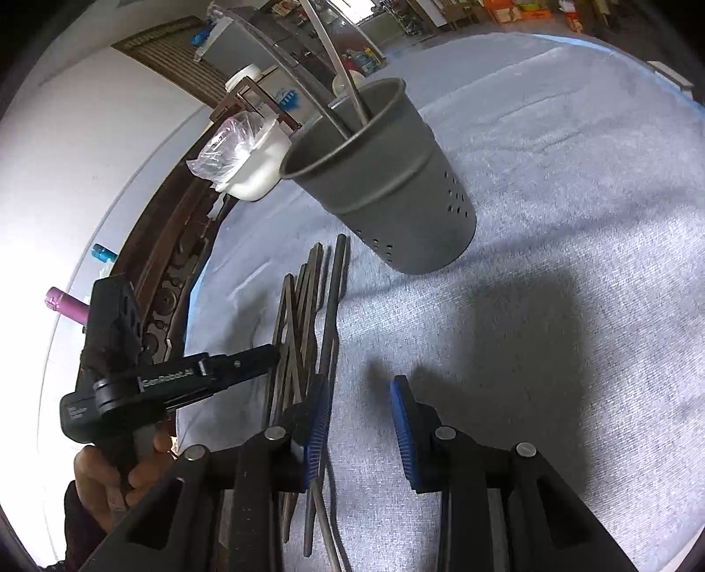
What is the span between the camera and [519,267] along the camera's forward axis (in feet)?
0.419

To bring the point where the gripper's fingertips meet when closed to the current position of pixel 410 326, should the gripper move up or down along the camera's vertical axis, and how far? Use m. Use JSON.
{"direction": "up", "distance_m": 0.027}

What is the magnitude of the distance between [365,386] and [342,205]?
10.5cm

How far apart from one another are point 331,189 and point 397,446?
133mm

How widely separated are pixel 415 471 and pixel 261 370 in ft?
0.508

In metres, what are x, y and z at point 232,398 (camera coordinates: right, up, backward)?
(-0.128, -0.091, -0.250)

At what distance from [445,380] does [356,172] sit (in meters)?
0.109

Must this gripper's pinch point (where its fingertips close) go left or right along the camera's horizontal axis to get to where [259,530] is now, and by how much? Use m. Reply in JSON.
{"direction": "left", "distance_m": 0.022}

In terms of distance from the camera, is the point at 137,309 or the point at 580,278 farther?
the point at 137,309

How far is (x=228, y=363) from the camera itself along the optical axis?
0.526ft

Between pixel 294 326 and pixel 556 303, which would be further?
pixel 294 326

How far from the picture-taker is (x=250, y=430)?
0.694 ft

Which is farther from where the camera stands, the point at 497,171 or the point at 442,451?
the point at 497,171

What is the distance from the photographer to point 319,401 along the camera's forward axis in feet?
0.338

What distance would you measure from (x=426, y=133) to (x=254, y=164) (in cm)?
38.9

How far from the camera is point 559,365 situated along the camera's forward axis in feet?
0.319

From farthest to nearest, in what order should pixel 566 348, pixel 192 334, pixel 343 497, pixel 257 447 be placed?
1. pixel 192 334
2. pixel 343 497
3. pixel 566 348
4. pixel 257 447

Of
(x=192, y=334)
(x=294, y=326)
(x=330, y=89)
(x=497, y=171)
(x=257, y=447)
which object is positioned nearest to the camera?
(x=257, y=447)

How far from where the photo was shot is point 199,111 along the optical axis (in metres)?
1.530

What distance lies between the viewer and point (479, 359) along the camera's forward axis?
0.410ft

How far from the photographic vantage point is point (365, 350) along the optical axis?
17.2 centimetres

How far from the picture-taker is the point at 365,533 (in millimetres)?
115

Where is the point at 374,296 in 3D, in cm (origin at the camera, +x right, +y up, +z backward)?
(1.2, 1.0, -18.6)

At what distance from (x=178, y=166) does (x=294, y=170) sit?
0.623 metres

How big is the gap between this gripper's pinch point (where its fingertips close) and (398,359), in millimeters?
36

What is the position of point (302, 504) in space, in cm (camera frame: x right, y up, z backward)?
(-3.6, -13.0, -14.5)

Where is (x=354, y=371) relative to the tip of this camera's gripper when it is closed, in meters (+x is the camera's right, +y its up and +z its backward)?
(-0.002, -0.002, -0.042)
